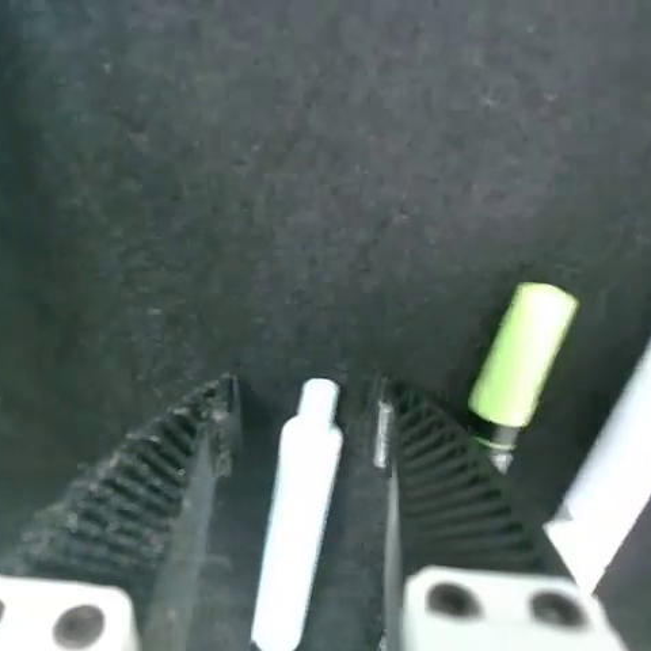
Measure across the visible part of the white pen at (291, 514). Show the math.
Physical size ≈ 1.2 cm
Opposite edges: (270, 511), (326, 519)
Size in the image = sqrt((326 - 270)^2 + (519 - 511)^2) = 57 px
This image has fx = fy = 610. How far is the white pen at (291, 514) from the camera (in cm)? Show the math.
Distance = focal length * physical size / size in the image = 610 * 1.2 / 57 = 12.8 cm
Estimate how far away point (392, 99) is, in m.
0.10
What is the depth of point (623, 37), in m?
0.10
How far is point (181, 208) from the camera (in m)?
0.11
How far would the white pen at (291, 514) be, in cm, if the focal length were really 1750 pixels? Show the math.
Distance = focal length * physical size / size in the image = 1750 * 1.2 / 57 = 36.8 cm
